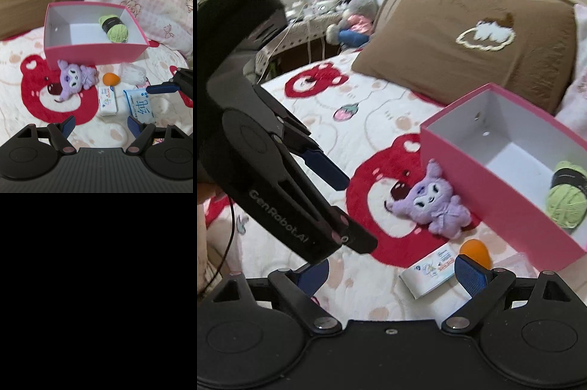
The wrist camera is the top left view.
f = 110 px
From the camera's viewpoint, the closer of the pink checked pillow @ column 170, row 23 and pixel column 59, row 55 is pixel column 59, row 55.
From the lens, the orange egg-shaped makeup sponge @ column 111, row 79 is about 31 centimeters away.
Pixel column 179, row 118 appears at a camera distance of 34 centimeters.
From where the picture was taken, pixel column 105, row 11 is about 32 centimeters away.
